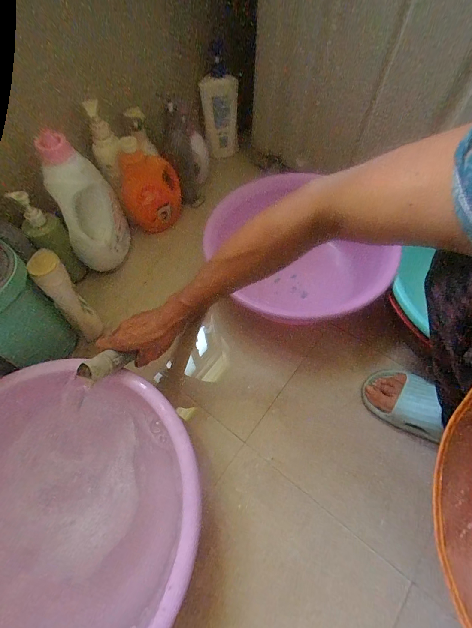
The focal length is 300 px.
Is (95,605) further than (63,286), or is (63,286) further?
(63,286)

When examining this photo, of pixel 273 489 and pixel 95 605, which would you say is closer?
pixel 95 605

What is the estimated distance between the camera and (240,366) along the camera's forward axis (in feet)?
1.955

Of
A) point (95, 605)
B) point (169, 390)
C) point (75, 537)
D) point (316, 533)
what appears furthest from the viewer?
point (169, 390)

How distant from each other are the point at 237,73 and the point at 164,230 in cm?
42.2

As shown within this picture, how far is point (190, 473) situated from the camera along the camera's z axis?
1.303 feet

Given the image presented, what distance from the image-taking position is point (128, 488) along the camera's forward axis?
16.98 inches

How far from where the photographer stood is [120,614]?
360 mm

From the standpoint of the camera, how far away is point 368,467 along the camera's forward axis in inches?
19.89

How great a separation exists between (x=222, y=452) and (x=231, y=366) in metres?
0.156

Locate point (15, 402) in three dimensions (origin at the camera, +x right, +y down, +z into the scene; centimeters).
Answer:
(-33.8, 13.6, 46.5)

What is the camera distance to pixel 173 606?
326mm

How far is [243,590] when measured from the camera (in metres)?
0.443

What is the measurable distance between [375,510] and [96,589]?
1.316 feet

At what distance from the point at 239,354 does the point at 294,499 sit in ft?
0.859

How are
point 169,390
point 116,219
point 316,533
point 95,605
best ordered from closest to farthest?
1. point 95,605
2. point 316,533
3. point 169,390
4. point 116,219

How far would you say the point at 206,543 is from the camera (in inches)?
18.47

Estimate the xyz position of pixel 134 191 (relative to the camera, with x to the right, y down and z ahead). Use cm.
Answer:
(-23.6, -28.6, 70.4)

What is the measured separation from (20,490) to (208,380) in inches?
12.57

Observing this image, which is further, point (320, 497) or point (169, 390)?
point (169, 390)

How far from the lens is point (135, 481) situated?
0.436 m

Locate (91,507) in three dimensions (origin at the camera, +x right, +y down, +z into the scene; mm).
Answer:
(-200, 268, 419)

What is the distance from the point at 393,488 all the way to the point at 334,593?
0.171 metres
